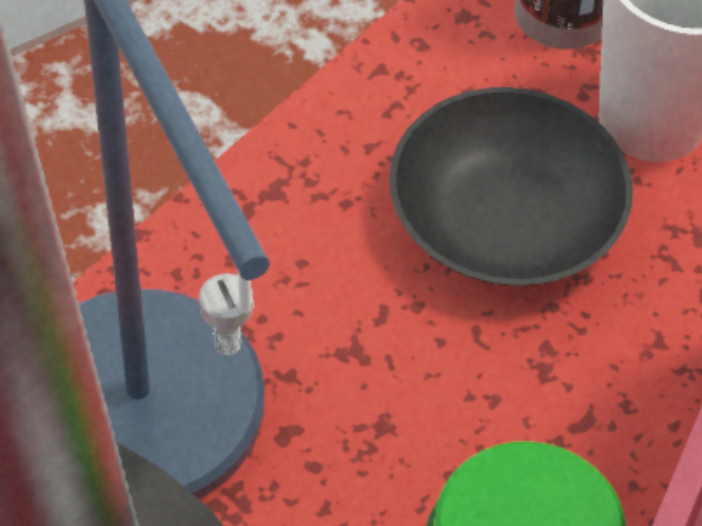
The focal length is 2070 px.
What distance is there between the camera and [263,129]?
0.943 metres

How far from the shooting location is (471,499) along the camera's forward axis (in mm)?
695

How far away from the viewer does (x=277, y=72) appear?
2063 mm

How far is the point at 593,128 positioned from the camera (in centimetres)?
91.9

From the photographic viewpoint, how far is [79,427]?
0.540 m

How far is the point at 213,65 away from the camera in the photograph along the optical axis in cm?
206.5
